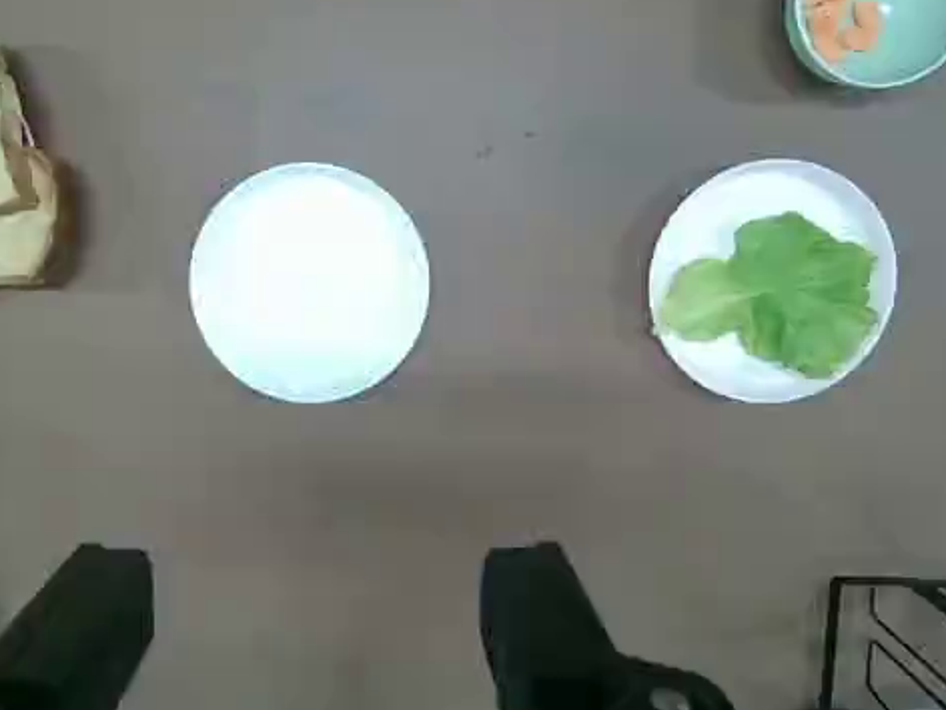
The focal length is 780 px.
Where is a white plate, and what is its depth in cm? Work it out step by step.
Pixel: (768, 187)
Edges: (650, 281), (896, 281)
Span in the image = 896 - 650 = 246 px
True span: about 18.4 cm
Distance = focal length * true span / span in the image = 780 * 18.4 / 246 = 58.3 cm
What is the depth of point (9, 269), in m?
0.57
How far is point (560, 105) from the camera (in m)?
0.59
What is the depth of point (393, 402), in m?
0.62
